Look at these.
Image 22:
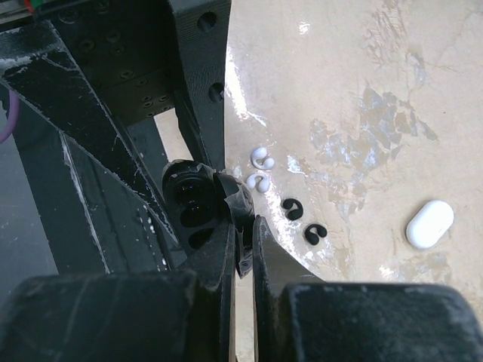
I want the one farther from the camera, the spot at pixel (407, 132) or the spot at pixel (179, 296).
the spot at pixel (407, 132)
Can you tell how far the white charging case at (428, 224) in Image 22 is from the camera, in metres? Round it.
0.36 m
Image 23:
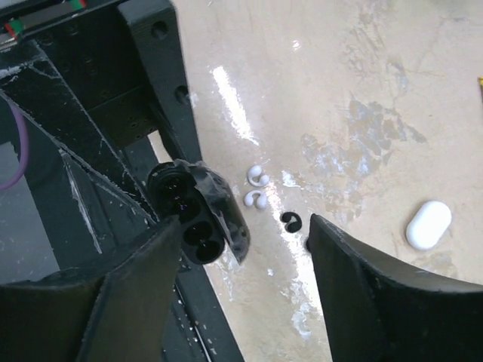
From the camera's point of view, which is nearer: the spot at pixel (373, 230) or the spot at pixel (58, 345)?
the spot at pixel (58, 345)
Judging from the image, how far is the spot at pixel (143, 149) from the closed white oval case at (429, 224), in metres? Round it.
0.37 m
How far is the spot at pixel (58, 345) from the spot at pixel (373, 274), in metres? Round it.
0.07 m
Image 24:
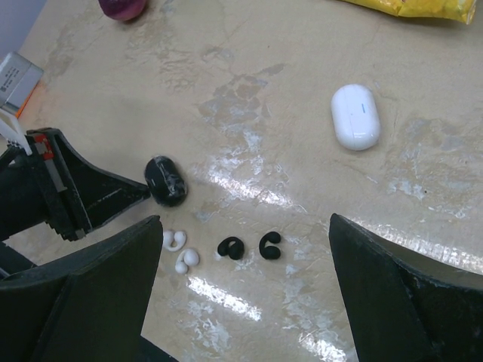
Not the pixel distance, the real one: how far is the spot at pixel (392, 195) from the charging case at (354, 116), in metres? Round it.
0.08 m
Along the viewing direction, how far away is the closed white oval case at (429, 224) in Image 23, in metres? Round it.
0.36 m
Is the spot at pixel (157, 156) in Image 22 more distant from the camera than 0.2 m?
yes
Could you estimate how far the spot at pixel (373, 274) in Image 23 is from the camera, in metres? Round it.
0.07 m
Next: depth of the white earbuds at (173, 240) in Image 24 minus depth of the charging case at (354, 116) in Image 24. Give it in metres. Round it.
0.05 m
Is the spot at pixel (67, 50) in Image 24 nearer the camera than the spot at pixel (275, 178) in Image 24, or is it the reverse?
the spot at pixel (275, 178) in Image 24
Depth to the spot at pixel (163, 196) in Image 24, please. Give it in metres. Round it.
0.32 m
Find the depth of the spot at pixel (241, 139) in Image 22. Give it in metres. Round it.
0.36 m
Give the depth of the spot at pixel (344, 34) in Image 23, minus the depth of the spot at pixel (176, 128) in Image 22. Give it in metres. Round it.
0.06 m
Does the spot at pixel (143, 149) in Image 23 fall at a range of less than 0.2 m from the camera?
no
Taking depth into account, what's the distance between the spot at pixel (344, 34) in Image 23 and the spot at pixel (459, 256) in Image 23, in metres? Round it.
0.33 m
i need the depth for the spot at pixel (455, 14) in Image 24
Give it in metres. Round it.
0.25 m
